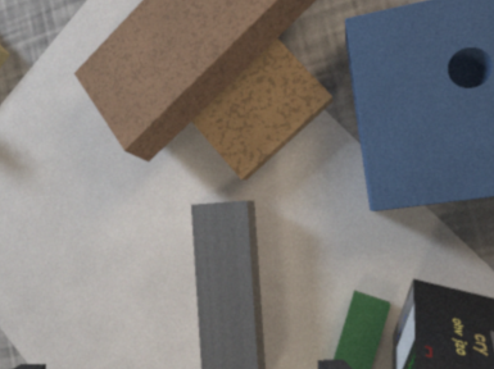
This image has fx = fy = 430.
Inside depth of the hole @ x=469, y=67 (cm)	2.2 cm
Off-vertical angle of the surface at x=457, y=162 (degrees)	90 deg
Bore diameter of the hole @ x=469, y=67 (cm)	2.2 cm
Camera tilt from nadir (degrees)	13 deg
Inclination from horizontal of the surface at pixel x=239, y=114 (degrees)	0 deg
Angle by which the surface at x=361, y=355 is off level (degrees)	0 deg
